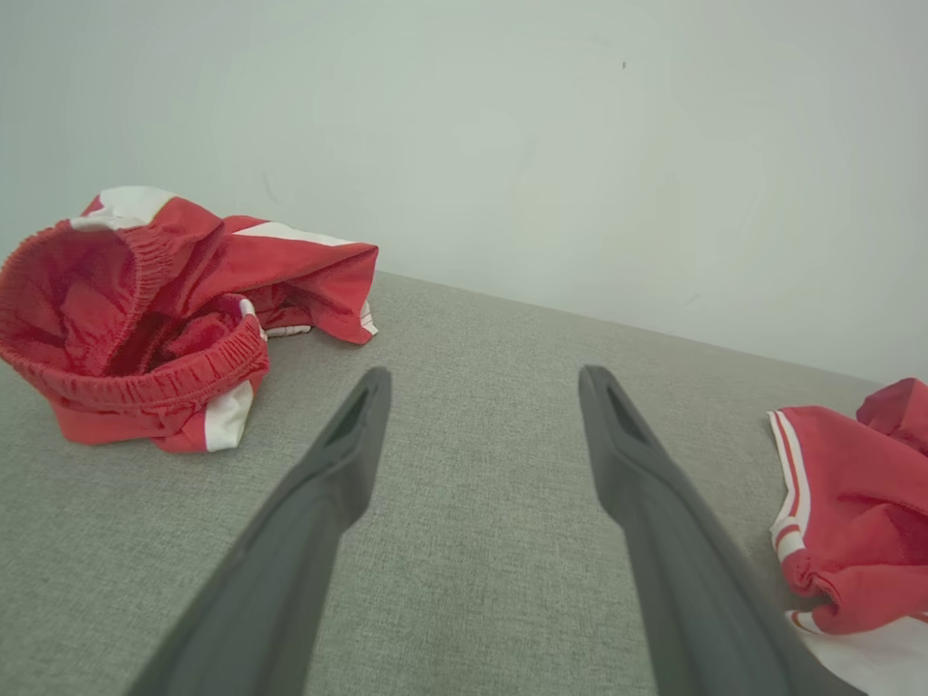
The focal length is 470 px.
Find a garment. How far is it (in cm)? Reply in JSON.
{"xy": [142, 296], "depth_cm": 21.2}
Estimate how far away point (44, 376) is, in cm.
18.7
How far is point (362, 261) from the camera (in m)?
0.324
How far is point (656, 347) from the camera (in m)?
0.434
